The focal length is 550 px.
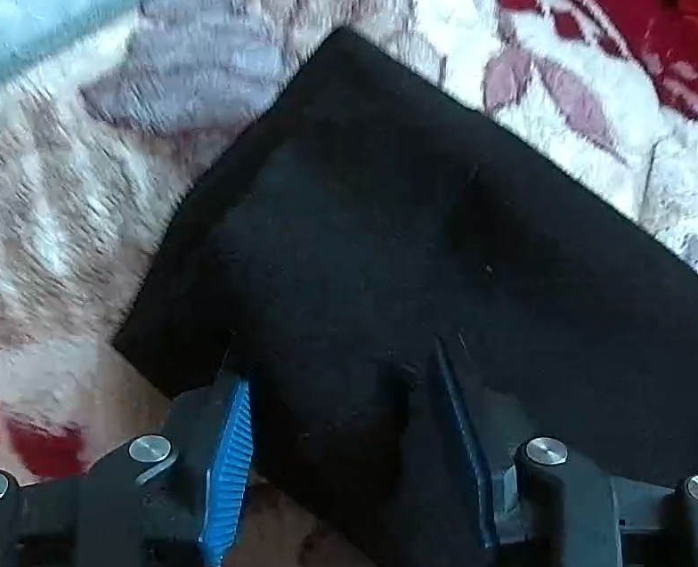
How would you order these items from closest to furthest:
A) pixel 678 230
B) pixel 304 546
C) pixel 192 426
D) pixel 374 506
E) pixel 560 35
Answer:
1. pixel 192 426
2. pixel 374 506
3. pixel 304 546
4. pixel 678 230
5. pixel 560 35

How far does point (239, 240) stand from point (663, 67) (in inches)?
10.29

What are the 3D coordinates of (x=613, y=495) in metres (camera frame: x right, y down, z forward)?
(0.039, 0.032, 0.070)

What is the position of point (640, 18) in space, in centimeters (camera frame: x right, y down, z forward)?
(17.6, -15.3, 26.5)

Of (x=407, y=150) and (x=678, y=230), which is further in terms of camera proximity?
(x=678, y=230)

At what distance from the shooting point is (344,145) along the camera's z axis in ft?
0.474

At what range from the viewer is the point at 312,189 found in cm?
13.9

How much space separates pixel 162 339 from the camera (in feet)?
0.436

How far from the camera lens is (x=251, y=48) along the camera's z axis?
0.175 m

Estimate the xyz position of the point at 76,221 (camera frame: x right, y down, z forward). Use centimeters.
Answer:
(-8.0, -1.7, 14.6)

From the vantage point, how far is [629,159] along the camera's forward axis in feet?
0.712

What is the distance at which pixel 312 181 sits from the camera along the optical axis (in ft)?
0.459

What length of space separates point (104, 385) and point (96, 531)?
8.8cm

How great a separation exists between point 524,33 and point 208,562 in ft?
0.781

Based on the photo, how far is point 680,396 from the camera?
0.152 meters

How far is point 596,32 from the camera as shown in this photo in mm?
243

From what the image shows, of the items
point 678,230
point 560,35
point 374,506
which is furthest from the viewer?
point 560,35

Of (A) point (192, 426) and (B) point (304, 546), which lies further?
(B) point (304, 546)

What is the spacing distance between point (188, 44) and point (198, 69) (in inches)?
0.48

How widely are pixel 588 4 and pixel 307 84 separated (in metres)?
0.198

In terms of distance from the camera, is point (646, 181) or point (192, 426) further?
point (646, 181)

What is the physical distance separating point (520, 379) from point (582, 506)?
7.7 centimetres

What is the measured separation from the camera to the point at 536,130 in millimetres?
204
